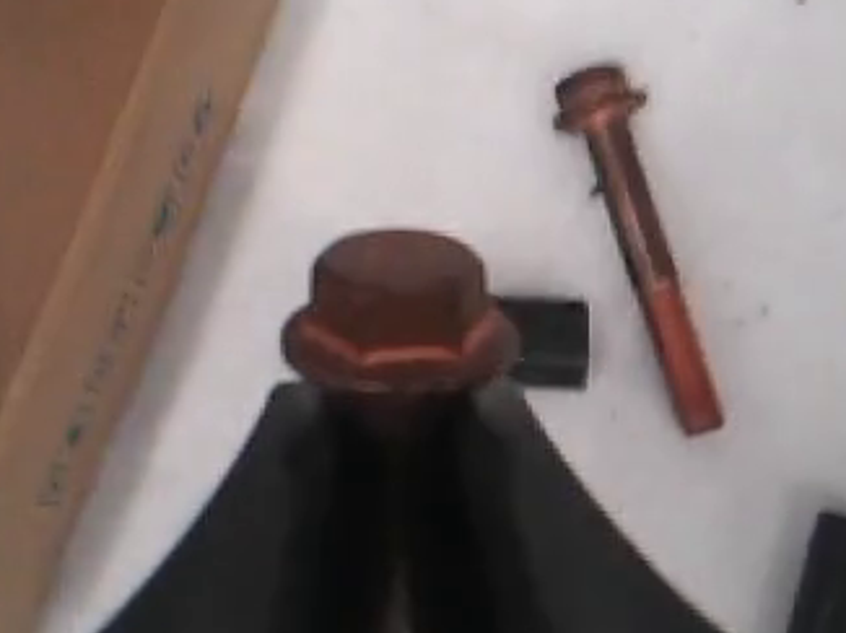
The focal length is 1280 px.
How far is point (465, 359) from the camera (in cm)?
9.8
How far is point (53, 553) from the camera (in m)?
0.262
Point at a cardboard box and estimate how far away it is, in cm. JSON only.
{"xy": [11, 22], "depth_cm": 30.3}
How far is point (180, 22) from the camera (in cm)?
24.9
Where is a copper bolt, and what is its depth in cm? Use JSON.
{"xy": [595, 99], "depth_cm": 27.1}
